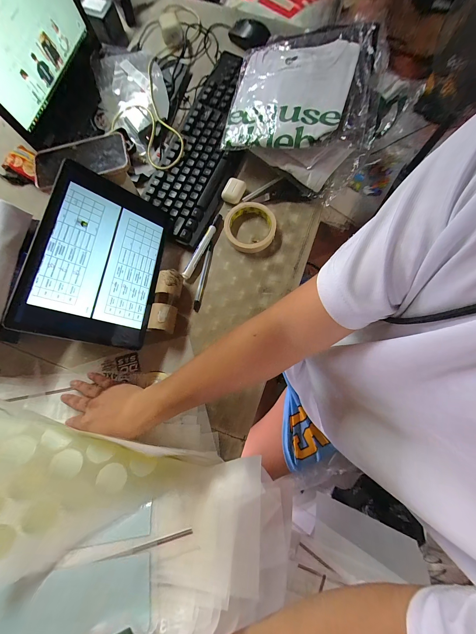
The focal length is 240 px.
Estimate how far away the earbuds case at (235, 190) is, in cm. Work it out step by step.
Edges: (239, 179), (227, 204)
Physical size parallel to the image plane: about 5.3 cm
Size in pixels = sqrt((239 - 227)^2 + (204 - 179)^2) = 28 px
Depth = focal length * physical size / size in pixels = 240 * 5.3 / 28 = 45.4 cm
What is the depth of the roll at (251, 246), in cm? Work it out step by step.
Edges: (223, 227), (276, 227)
Physical size parallel to the image plane: about 9.9 cm
Size in pixels = 276 - 223 = 53 px
Depth = focal length * physical size / size in pixels = 240 * 9.9 / 53 = 44.8 cm
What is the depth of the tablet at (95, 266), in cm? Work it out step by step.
Edges: (81, 164), (16, 331)
Physical size parallel to the image plane: about 27.1 cm
Size in pixels = sqrt((81 - 16)^2 + (331 - 164)^2) = 179 px
Depth = focal length * physical size / size in pixels = 240 * 27.1 / 179 = 36.3 cm
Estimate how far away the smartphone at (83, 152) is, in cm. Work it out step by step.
Edges: (35, 172), (127, 150)
Physical size parallel to the image plane: about 14.9 cm
Size in pixels = sqrt((127 - 35)^2 + (172 - 150)^2) = 95 px
Depth = focal length * physical size / size in pixels = 240 * 14.9 / 95 = 37.6 cm
